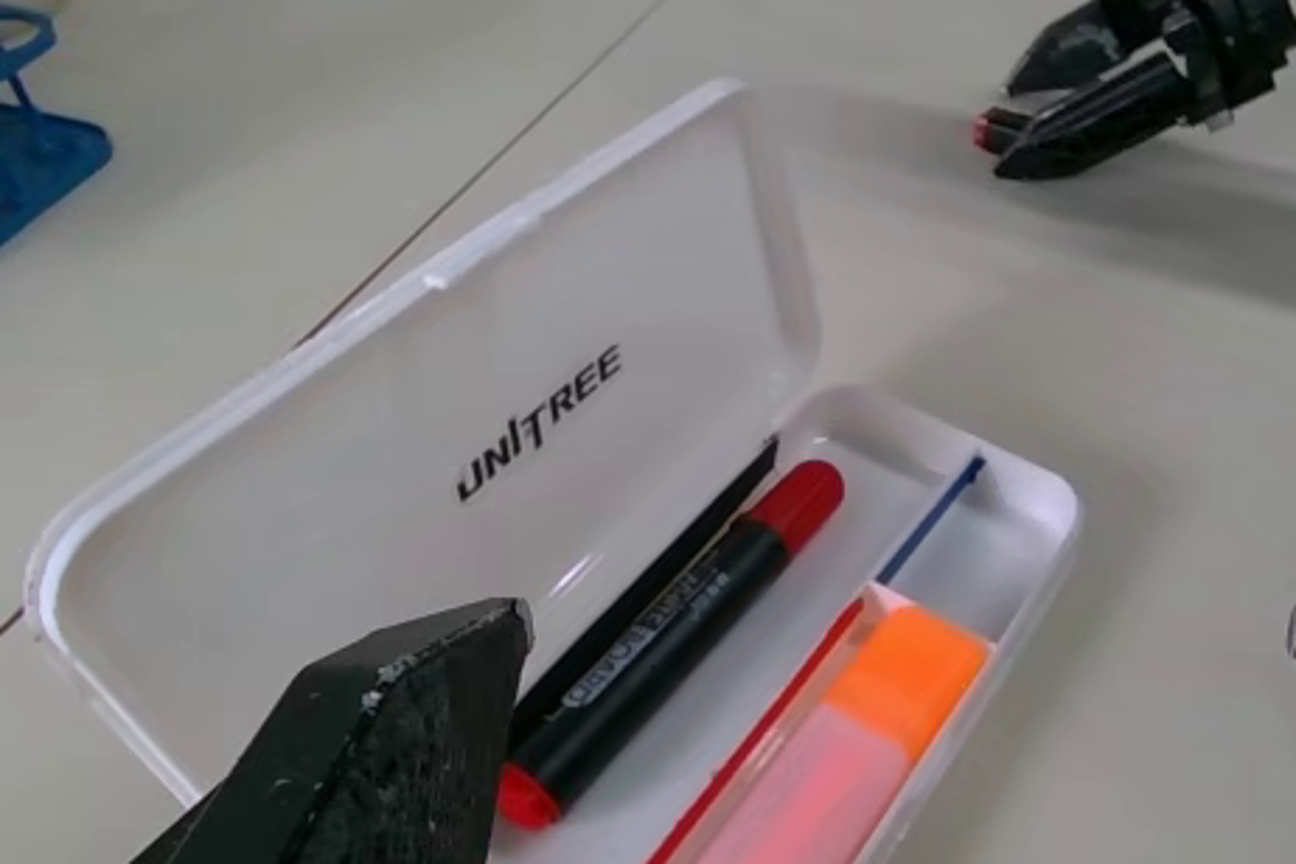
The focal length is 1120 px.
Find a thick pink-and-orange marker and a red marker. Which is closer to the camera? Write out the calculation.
Thick pink-and-orange marker: at (800, 854), depth ~ 23.5 cm
Red marker: at (677, 626), depth ~ 26.2 cm
Compare the depths: 23.5 < 26.2
Closer: thick pink-and-orange marker
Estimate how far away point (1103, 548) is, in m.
0.309
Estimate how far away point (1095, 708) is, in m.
0.276
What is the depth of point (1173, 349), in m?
0.367
